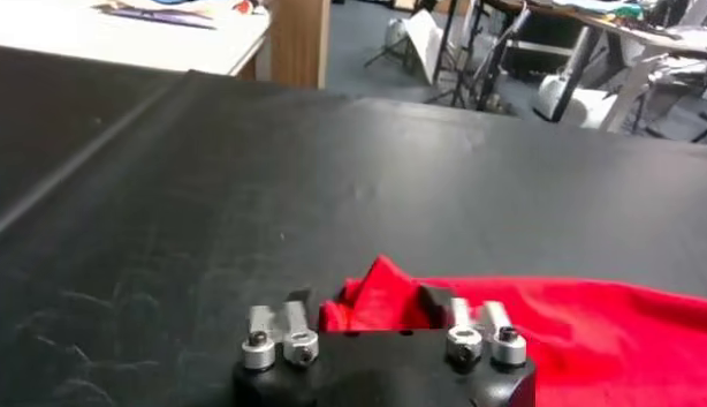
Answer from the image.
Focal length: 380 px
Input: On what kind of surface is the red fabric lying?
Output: The red fabric is lying on a black, flat tabletop.
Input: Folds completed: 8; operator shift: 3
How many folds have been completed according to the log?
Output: According to the log, 8 folds have been completed.
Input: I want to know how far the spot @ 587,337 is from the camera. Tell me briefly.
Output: 22.1 centimeters from the camera.
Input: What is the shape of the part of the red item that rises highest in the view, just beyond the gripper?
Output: A pointed, roughly triangular peak
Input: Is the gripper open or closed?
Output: The gripper is open, with its two fingers set well apart.
